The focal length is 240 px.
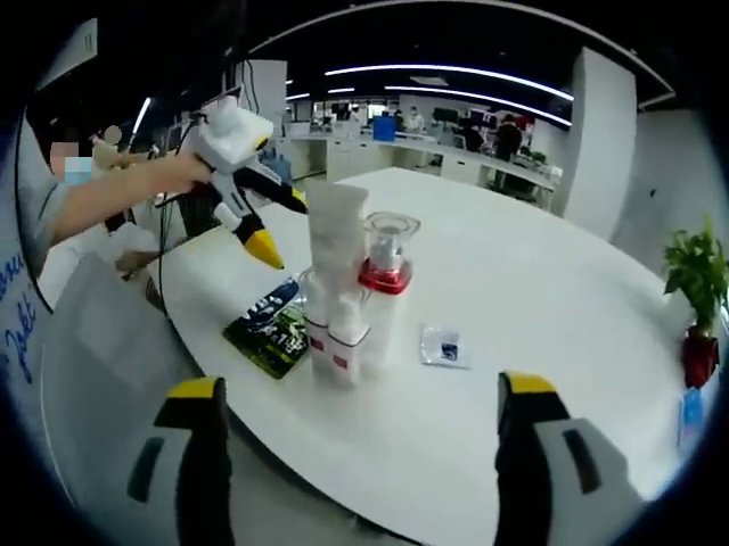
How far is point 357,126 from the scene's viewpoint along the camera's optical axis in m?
2.75

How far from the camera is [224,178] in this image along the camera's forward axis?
22.0 centimetres

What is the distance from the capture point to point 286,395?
21.3 centimetres

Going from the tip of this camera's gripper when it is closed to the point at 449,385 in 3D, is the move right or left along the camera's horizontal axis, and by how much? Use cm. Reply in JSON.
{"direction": "right", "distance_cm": 8.2}

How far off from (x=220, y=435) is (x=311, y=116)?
19.203ft

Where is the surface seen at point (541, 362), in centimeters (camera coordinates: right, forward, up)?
(23.9, 23.7, -12.1)

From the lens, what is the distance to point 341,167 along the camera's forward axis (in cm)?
282.0

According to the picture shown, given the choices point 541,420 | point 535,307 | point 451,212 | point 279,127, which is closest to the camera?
point 541,420

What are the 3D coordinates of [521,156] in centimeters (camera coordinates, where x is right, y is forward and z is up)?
(247.2, 281.7, 180.6)

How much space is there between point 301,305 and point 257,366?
0.351 ft

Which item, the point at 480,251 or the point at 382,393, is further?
the point at 480,251

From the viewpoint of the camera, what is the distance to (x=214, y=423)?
0.202 feet

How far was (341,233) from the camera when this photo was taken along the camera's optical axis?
179 mm

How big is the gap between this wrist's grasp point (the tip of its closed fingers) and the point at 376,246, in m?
0.09

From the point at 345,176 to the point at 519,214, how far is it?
97.65 inches

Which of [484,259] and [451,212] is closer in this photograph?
[484,259]

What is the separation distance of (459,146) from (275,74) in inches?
144.32

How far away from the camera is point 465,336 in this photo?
11.16 inches

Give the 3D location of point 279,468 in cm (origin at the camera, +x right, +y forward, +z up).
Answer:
(-7.5, 15.2, -17.8)

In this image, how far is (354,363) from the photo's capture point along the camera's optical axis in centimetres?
19.5

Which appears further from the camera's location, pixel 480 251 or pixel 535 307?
pixel 480 251

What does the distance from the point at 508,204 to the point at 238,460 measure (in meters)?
1.06

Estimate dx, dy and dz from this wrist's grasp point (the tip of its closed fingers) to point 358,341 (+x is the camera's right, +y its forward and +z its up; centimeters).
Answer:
(-1.5, 5.4, 0.1)

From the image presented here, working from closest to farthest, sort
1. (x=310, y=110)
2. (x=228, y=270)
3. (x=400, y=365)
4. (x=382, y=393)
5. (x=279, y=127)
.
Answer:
(x=382, y=393)
(x=400, y=365)
(x=228, y=270)
(x=279, y=127)
(x=310, y=110)

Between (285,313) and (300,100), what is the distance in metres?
5.82

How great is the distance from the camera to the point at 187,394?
72 millimetres

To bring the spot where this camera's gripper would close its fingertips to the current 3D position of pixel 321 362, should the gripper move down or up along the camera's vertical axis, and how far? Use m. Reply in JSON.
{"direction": "down", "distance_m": 0.035}
